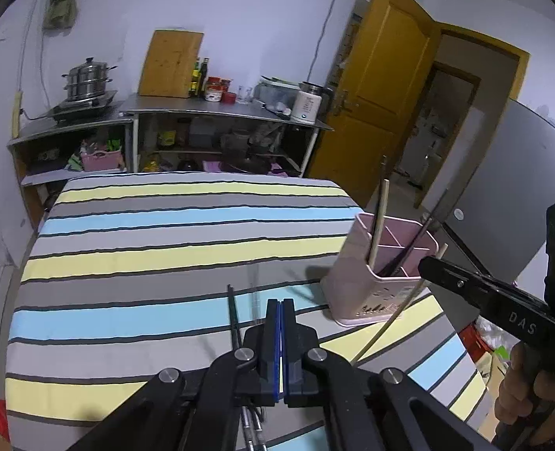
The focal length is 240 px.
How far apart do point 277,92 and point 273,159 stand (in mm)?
496

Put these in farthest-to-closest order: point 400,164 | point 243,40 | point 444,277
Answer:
point 400,164, point 243,40, point 444,277

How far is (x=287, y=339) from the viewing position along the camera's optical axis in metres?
0.084

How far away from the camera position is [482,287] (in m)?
0.111

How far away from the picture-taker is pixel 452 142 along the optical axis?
2269 mm

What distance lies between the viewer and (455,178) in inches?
91.18

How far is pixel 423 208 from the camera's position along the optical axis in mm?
2790

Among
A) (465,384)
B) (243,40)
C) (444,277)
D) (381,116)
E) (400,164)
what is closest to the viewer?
(444,277)

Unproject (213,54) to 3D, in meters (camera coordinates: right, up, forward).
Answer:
(-0.402, 1.091, 1.206)

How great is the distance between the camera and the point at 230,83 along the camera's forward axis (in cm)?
137.7

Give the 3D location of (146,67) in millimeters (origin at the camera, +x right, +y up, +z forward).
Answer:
(-781, 962, 1056)

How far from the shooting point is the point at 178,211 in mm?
437

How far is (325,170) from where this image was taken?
1.737 m

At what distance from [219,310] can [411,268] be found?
312 mm

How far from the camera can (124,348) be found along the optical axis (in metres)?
0.216

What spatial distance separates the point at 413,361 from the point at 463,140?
2.988m

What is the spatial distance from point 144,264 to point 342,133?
61.82 inches

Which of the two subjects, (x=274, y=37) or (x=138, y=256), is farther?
(x=274, y=37)

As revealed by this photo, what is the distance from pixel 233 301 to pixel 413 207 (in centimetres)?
315.1

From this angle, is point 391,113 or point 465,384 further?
point 391,113

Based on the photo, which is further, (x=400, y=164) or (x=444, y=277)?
(x=400, y=164)

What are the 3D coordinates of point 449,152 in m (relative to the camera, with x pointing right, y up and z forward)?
(2.119, 0.948, 2.340)

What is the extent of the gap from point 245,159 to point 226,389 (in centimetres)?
144.2
